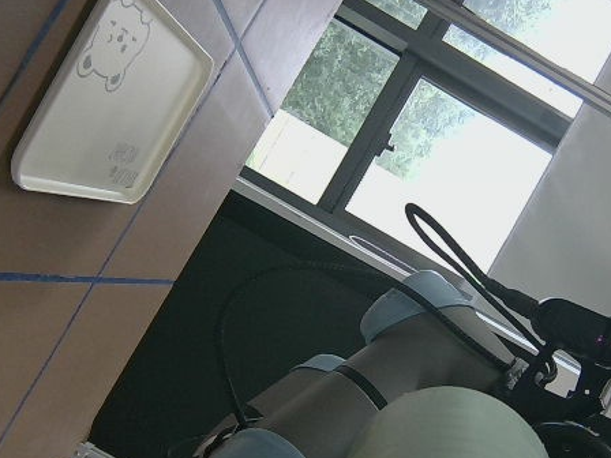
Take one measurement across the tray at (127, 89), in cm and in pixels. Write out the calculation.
Real size ~ 22.3 cm
Edges: (67, 194), (169, 13)
Size in pixels = sqrt((169 - 67)**2 + (194 - 13)**2) = 208 px
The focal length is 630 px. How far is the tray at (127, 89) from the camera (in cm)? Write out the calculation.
Distance from the camera = focal length * real size / size in pixels = 630 * 22.3 / 208 = 67.5 cm
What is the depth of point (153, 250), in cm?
106.3
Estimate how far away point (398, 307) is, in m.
0.458
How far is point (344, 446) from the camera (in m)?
0.388
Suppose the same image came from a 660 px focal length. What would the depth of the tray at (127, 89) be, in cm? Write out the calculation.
Distance from the camera = focal length * real size / size in pixels = 660 * 22.3 / 208 = 70.8 cm
